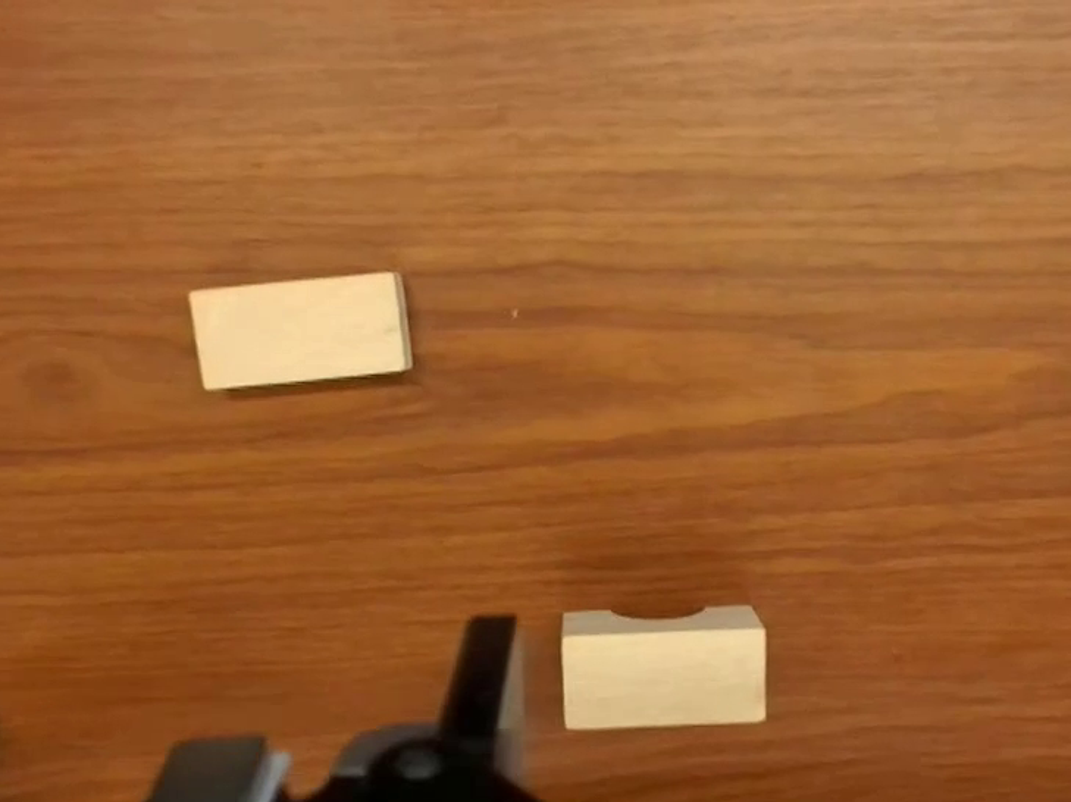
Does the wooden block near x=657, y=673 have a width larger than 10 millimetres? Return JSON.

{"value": true}

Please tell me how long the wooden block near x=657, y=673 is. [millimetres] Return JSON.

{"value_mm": 60}

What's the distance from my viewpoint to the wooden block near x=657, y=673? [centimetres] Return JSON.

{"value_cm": 32.2}

